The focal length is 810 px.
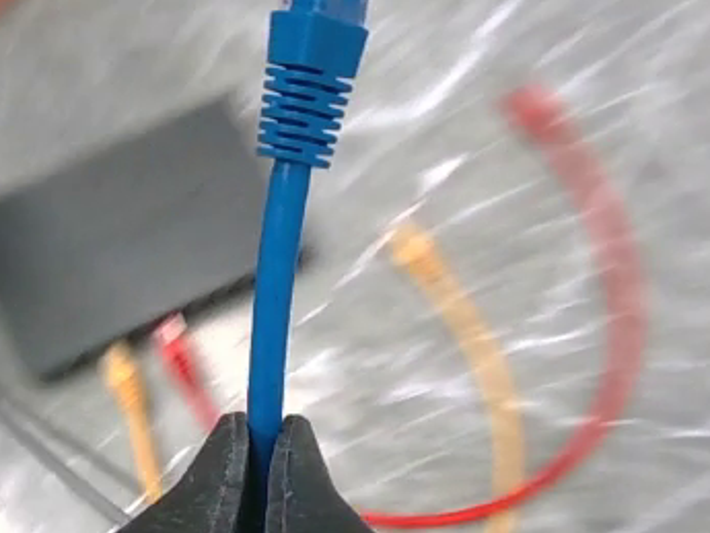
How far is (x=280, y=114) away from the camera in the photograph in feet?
0.405

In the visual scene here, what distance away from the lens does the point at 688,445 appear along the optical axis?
1.378ft

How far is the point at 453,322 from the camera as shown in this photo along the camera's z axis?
43.4 centimetres

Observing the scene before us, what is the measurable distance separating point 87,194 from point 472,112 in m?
0.219

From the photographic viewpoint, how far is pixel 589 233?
1.492ft

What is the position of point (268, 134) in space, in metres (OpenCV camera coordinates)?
(-0.013, -0.020, 0.124)

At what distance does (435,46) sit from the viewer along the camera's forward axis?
48.8 centimetres

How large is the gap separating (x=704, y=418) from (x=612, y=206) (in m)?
0.123

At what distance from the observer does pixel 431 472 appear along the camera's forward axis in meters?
0.408

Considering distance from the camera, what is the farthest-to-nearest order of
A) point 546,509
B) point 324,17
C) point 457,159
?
point 457,159
point 546,509
point 324,17

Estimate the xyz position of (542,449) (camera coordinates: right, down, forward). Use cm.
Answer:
(9.5, 9.4, 41.5)

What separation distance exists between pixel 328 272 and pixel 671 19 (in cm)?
25.7

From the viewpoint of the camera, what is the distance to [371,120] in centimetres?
47.1

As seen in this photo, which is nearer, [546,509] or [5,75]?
[546,509]

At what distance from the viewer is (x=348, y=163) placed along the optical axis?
18.16 inches

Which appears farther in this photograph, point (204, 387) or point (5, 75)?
point (5, 75)

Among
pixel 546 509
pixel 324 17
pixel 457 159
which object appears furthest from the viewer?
pixel 457 159

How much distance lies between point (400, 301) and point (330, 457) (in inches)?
3.59

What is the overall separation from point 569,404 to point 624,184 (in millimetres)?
130

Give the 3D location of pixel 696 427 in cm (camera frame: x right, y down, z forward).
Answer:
(17.5, 8.3, 42.3)

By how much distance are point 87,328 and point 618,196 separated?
11.61 inches

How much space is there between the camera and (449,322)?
43.4cm

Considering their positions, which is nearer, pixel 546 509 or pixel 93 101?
pixel 546 509
